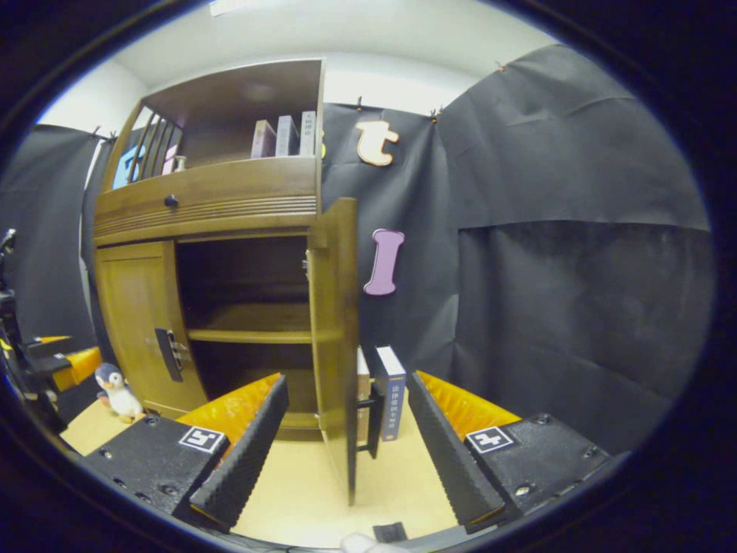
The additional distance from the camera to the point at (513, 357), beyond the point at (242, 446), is 63 cm.
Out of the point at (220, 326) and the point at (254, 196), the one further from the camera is the point at (220, 326).
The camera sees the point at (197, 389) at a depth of 40 cm.
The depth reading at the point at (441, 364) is 112 cm.
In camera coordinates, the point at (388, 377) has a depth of 47 cm.
